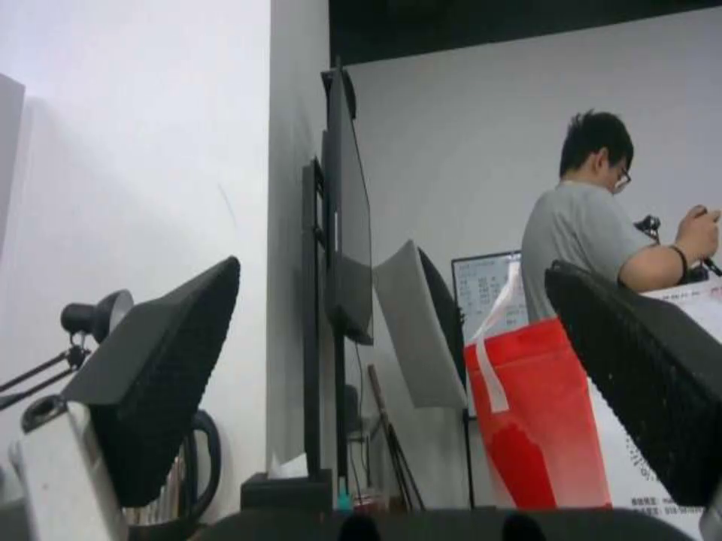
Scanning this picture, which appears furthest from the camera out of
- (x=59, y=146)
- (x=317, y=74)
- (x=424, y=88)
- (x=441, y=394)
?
(x=424, y=88)

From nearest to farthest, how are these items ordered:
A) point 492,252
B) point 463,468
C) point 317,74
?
1. point 317,74
2. point 463,468
3. point 492,252

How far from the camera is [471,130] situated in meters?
3.494

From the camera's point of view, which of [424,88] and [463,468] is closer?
[463,468]

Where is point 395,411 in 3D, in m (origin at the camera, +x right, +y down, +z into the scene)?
(0.270, 0.856, 3.009)

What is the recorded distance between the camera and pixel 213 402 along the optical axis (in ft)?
3.369

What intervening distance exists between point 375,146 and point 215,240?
2739 millimetres

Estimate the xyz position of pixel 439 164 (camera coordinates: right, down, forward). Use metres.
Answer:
(0.728, -0.773, 3.485)

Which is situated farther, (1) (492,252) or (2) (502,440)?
(1) (492,252)

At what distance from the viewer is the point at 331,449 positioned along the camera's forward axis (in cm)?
157.4

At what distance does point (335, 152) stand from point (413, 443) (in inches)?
92.08

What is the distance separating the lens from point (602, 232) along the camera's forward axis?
1065 mm

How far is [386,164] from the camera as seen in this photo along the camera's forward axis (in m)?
3.589

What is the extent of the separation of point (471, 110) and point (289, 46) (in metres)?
2.552

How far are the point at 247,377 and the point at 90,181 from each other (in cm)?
76.4

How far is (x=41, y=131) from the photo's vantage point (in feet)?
4.201

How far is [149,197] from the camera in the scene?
117.1cm

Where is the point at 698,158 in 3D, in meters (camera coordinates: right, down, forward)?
(2.830, -0.722, 3.077)

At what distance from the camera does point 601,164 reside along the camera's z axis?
1.297 m

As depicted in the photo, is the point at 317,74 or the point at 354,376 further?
the point at 354,376

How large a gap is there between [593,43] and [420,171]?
1.878m

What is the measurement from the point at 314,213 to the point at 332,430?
0.762 meters

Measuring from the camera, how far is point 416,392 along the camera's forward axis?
7.319ft
